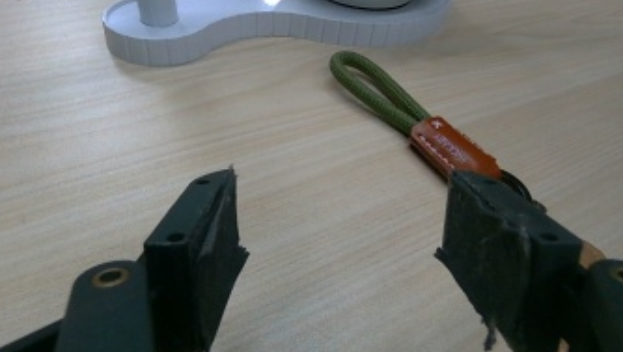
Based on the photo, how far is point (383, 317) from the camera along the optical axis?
0.422ft

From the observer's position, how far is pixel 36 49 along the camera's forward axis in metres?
0.208

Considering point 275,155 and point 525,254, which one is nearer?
point 525,254

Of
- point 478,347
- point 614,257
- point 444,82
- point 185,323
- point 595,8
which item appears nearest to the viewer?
point 185,323

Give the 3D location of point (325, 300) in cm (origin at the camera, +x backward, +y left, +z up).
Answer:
(-13.0, -0.4, -4.0)

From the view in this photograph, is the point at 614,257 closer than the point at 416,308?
No

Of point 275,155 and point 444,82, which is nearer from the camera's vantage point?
point 275,155

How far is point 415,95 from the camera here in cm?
22.0

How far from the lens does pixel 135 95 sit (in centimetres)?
19.1

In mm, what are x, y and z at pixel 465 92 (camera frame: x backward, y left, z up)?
(-228, -87, 47)

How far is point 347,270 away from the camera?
13.9cm

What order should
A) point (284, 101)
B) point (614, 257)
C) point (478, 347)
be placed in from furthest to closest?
point (284, 101) > point (614, 257) > point (478, 347)

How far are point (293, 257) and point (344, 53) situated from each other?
129mm

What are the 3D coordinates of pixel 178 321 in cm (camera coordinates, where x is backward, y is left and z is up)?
(-6.8, 2.3, -2.5)

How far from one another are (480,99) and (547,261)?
0.574ft

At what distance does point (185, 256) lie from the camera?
65mm

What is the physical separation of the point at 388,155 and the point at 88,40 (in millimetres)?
175

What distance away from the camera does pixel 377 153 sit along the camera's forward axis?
183 millimetres

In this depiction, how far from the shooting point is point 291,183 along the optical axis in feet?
0.537

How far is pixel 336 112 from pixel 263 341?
0.117 meters

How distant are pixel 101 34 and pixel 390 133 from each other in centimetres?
17.1

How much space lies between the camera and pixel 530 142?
0.202 meters
